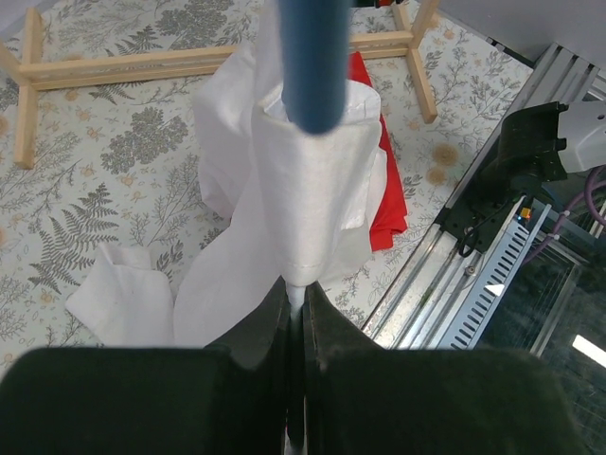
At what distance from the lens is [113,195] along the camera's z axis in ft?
1.678

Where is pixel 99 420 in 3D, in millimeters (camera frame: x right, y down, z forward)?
(-17, 16, 30)

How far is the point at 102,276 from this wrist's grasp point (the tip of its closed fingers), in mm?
419

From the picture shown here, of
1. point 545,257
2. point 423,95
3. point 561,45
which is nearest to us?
point 545,257

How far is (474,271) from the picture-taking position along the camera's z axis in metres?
0.503

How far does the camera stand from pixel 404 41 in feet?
1.907

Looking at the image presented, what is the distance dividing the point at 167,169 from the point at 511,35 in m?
0.648

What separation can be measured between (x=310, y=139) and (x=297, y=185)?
0.47 inches

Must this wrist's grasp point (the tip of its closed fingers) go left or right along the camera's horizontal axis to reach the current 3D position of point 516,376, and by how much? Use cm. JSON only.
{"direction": "right", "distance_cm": 2.3}

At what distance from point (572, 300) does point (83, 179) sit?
0.699m

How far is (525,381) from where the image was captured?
3.2cm

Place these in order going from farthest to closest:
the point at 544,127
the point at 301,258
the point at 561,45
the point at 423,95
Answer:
the point at 561,45 → the point at 423,95 → the point at 544,127 → the point at 301,258

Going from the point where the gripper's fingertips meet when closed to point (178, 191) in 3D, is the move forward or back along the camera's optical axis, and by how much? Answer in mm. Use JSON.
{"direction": "forward", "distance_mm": 369}

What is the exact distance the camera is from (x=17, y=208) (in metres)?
0.500

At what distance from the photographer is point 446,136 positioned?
1.861 ft

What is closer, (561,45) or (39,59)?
(39,59)

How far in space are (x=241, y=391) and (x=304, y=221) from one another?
0.198ft

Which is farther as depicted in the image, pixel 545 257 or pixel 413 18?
pixel 413 18

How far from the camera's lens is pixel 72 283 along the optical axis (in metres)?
0.473

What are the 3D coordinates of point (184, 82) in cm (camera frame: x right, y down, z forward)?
(-18.9, -23.4, 57.2)

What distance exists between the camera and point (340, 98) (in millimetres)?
86

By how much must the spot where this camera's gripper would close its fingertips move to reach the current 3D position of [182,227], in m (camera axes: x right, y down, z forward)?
(-0.164, -0.025, 0.353)

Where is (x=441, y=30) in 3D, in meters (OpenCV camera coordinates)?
(0.236, -0.349, 0.631)

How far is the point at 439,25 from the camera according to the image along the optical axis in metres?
0.635

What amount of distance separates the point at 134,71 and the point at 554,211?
660 mm

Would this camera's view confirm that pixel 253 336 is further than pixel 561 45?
No

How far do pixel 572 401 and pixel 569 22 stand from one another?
58.2 cm
